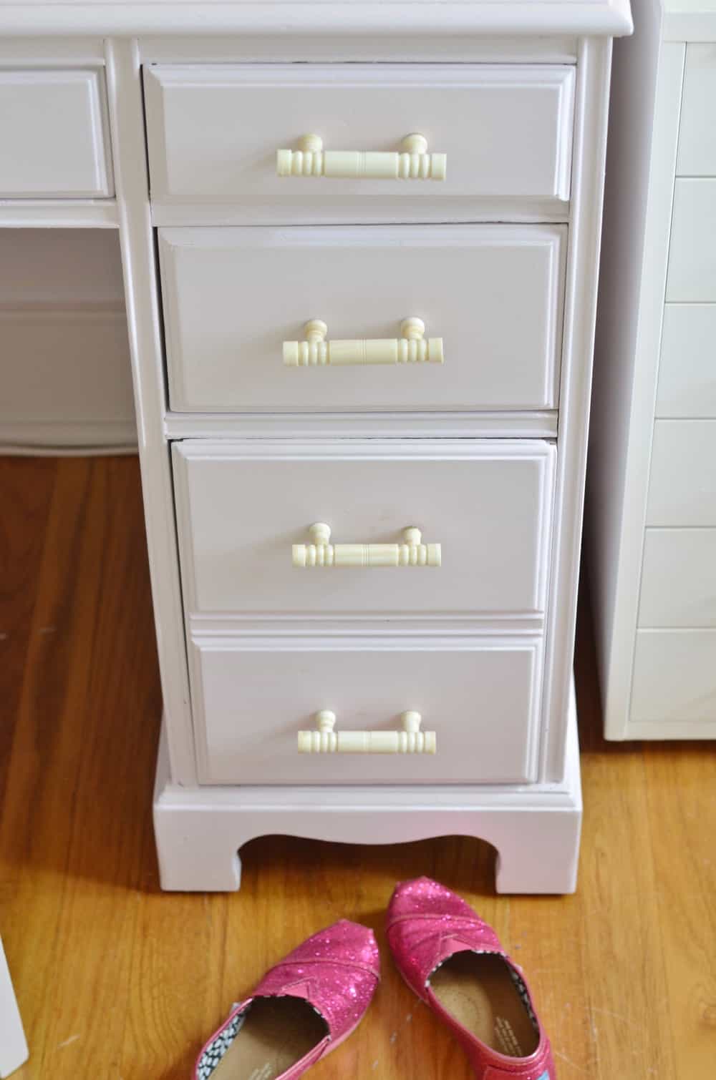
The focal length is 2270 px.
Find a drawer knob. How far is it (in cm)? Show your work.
Pixel: (362, 162)
Endpoints: (276, 160), (447, 164)
Apparent size = sqrt((447 - 276)**2 + (164 - 160)**2) = 171 px
Physical size ~ 12.6 cm
Depth = focal length * physical size / apparent size = 2270 * 12.6 / 171 = 167.3 cm
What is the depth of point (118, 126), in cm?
168.9
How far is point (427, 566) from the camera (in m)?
1.892
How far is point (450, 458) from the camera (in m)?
1.834
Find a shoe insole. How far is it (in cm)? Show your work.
Pixel: (486, 1003)
Endpoints: (448, 960), (532, 1052)
Apparent size = sqrt((532 - 448)**2 + (1052 - 960)**2) = 125 px
Physical size ~ 11.0 cm
Depth = focal length * physical size / apparent size = 2270 * 11.0 / 125 = 199.8 cm
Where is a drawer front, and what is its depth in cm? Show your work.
Pixel: (356, 116)
Endpoints: (148, 139), (570, 135)
Apparent size = sqrt((570 - 148)**2 + (139 - 135)**2) = 422 px
Physical size ~ 31.4 cm
Depth = focal length * physical size / apparent size = 2270 * 31.4 / 422 = 168.9 cm
